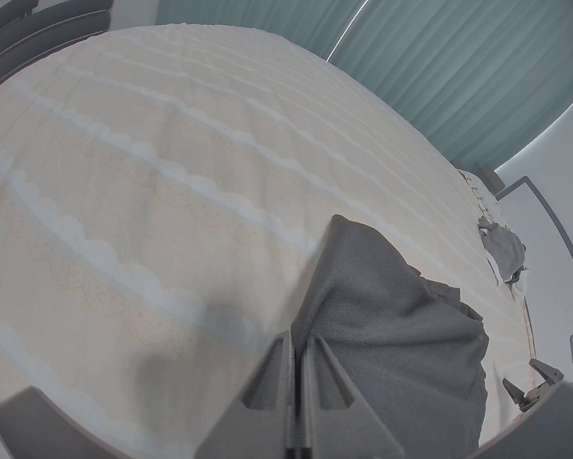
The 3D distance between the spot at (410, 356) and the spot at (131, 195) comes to 252 mm.
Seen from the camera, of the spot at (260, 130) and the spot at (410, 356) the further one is the spot at (260, 130).
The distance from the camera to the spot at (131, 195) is 106 mm.
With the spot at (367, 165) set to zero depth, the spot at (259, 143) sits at -85 mm.
